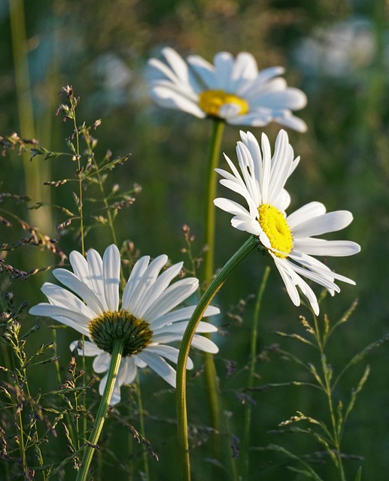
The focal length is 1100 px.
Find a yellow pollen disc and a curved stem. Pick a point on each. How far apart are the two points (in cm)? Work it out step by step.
Yellow pollen disc: at (275, 229), depth ≈ 28.7 cm
Curved stem: at (187, 346), depth ≈ 25.8 cm
Offset across the image ≈ 3.6 cm
Depth offset = 28.7 - 25.8 = 2.9 cm
Straight-line distance = sqrt(offset across the image^2 + depth offset^2) = sqrt(3.6^2 + 2.9^2) = 4.6 cm
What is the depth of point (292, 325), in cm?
46.7
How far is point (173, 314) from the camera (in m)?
0.28
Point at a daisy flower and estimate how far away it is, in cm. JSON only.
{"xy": [127, 313], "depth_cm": 27.7}
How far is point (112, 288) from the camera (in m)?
0.27
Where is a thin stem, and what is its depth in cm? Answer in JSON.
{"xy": [210, 272], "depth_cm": 37.8}
